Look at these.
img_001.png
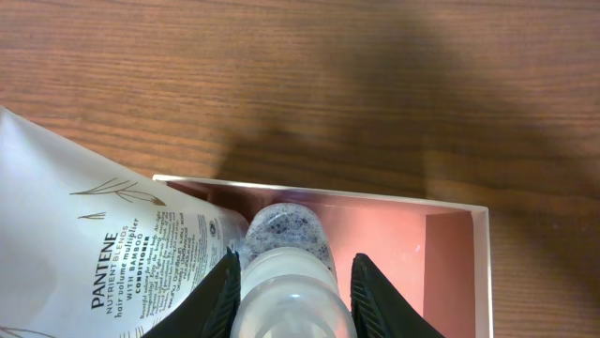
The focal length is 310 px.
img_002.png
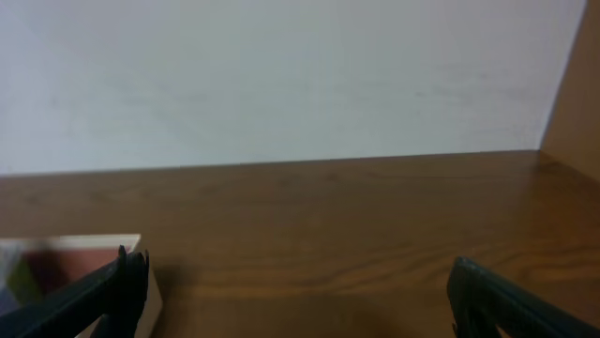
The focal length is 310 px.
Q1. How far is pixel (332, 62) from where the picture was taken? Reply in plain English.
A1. 55.6 cm or so.

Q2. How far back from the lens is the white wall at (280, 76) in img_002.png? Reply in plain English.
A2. The depth is 56.4 cm.

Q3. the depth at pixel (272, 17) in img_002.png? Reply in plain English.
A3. Its depth is about 52.0 cm.

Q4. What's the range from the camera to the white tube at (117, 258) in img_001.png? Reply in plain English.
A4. The depth is 9.4 cm.

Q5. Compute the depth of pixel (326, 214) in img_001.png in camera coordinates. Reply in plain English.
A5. Roughly 25.7 cm.

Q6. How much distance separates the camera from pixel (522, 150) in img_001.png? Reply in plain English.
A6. Depth: 26.0 cm.

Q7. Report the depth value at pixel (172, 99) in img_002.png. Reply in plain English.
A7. Somewhere near 57.6 cm.

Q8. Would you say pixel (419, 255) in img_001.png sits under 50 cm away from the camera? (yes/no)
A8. yes

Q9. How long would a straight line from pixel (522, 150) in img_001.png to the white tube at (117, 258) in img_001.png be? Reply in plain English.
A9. It comes to 30.3 cm.

